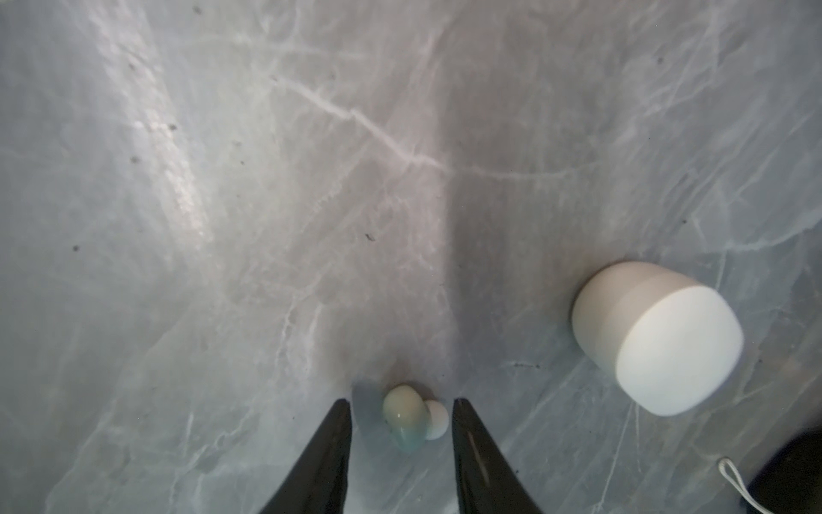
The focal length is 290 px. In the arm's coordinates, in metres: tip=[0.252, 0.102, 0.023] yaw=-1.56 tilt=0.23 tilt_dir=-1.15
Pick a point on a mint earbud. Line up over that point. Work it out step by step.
Mint earbud: pixel (404, 420)
Spot straight below the gripper: (393, 390)
Offset right in the image ≈ 0.003 m
Offset up in the image ≈ -0.007 m
Image right, in the arm's axes = (cos(yaw), sin(yaw)) = (cos(-1.56), sin(-1.56)) = (0.011, -1.000)
Image up, in the arm's axes = (-sin(yaw), cos(yaw)) = (1.000, 0.011)
Move = offset right × image right + offset up × image up = 0.003 × (0.011, -1.000) + (-0.007) × (1.000, 0.011) = (-0.007, -0.003) m
Goal = tip + move = (0.252, 0.102) + (-0.007, -0.003) = (0.245, 0.099) m
Distance to move = √((-0.007)² + (-0.003)²) = 0.008 m
Already lined up (within 0.02 m)? 0.008 < 0.02, so yes
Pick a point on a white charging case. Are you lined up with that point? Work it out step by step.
White charging case: pixel (654, 337)
Spot straight below the gripper: (393, 390)
Offset right in the image ≈ 0.077 m
Offset up in the image ≈ 0.025 m
Image right, in the arm's axes = (cos(yaw), sin(yaw)) = (cos(-1.56), sin(-1.56)) = (0.011, -1.000)
Image up, in the arm's axes = (-sin(yaw), cos(yaw)) = (1.000, 0.011)
Move = offset right × image right + offset up × image up = 0.077 × (0.011, -1.000) + 0.025 × (1.000, 0.011) = (0.026, -0.077) m
Goal = tip + move = (0.252, 0.102) + (0.026, -0.077) = (0.278, 0.025) m
Distance to move = √(0.026² + (-0.077)²) = 0.081 m
Lined up (within 0.02 m)? 0.081 ≥ 0.02, so no
